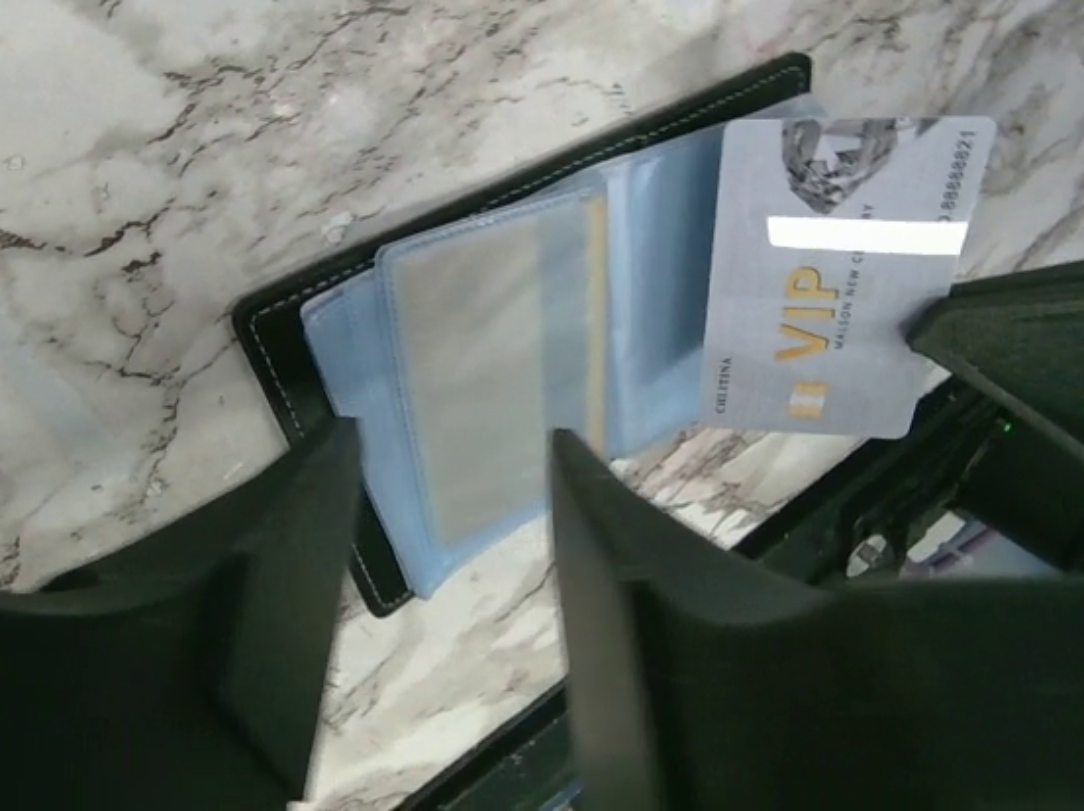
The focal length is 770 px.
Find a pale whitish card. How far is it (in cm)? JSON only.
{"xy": [841, 212], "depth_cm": 17.0}
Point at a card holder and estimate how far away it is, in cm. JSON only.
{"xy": [267, 316], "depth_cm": 15.2}
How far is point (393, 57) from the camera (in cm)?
14.4
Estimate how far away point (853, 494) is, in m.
0.360
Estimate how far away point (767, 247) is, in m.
0.179
